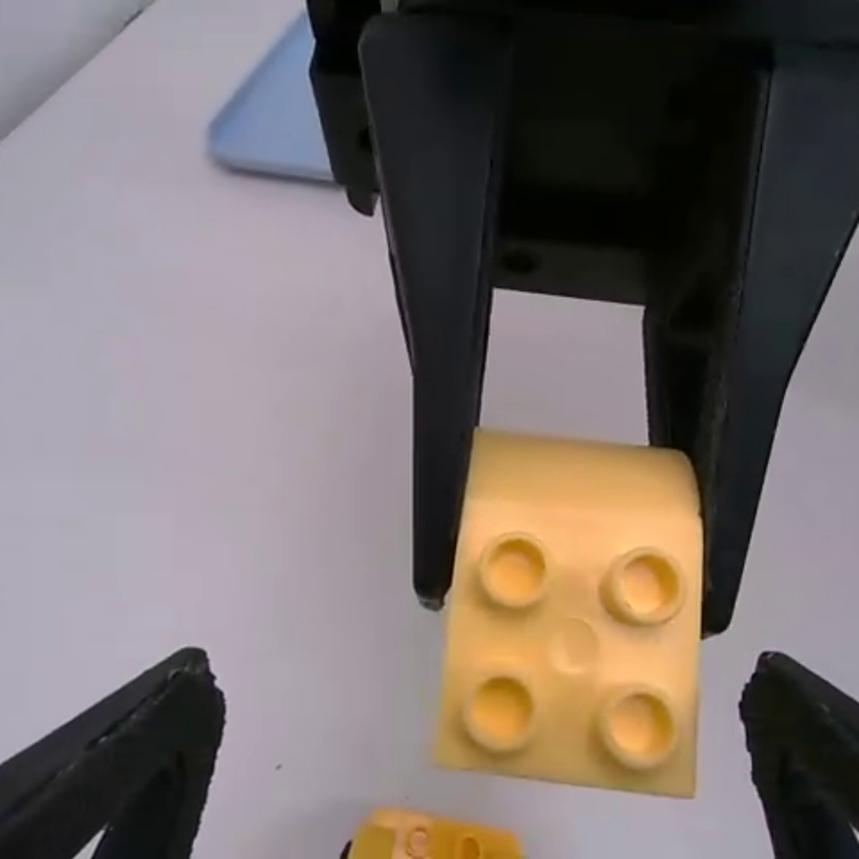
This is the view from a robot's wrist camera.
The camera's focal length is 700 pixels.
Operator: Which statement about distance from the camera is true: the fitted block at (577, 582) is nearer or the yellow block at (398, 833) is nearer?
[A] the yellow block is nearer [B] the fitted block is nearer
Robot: B
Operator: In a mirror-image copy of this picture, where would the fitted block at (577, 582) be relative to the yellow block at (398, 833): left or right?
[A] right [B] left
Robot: B
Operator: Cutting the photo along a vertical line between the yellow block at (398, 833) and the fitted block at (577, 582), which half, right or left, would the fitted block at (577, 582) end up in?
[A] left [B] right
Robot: B
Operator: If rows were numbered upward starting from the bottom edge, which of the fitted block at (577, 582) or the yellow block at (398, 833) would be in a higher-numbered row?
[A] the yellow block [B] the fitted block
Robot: B
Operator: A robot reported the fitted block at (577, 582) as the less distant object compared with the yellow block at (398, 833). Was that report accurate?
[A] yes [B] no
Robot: A
